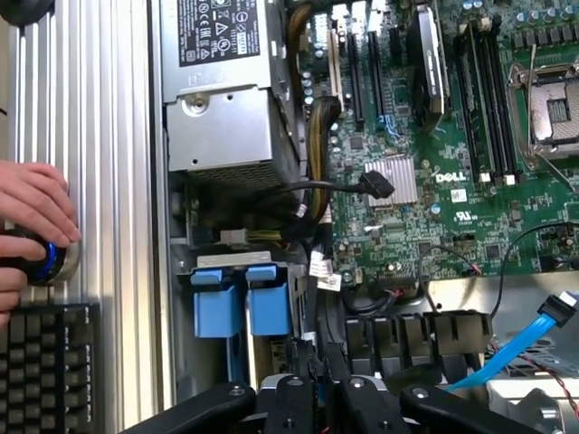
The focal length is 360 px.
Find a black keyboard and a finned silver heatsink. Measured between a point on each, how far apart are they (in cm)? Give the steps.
Black keyboard: at (47, 341), depth ≈ 34.7 cm
Finned silver heatsink: at (396, 167), depth ≈ 32.7 cm
Gap in the image plane ≈ 37.7 cm
Depth gap = 34.7 − 32.7 = 2.0 cm
Total distance = √(gap in the image plane² + depth gap²) = √(37.7² + 2.0²) = 37.8 cm
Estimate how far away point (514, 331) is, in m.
0.318
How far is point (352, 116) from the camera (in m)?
0.347
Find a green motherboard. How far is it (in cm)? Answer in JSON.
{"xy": [463, 212], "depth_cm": 32.3}
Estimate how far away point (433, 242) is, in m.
0.324
